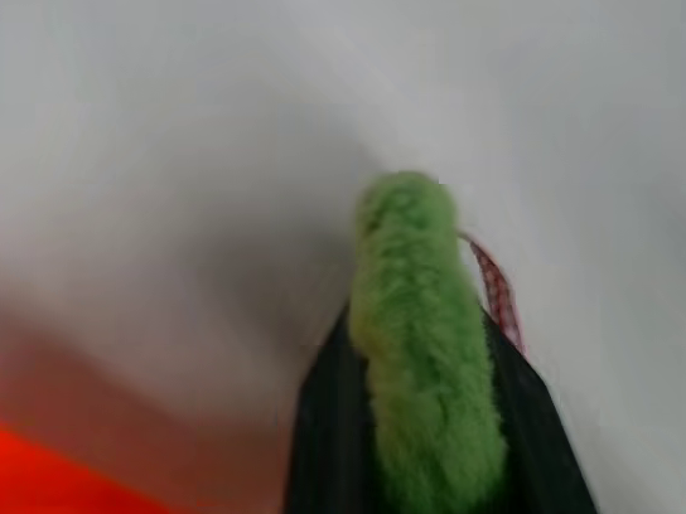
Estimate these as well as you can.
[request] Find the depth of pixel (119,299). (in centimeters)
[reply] 11.9 centimeters
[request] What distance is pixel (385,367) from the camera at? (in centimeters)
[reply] 6.2 centimeters
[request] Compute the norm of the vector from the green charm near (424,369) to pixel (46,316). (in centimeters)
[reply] 9.7 centimeters
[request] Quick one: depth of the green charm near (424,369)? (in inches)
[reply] 2.3 inches
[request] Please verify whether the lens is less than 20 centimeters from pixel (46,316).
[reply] Yes
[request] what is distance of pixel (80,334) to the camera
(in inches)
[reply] 4.5 inches
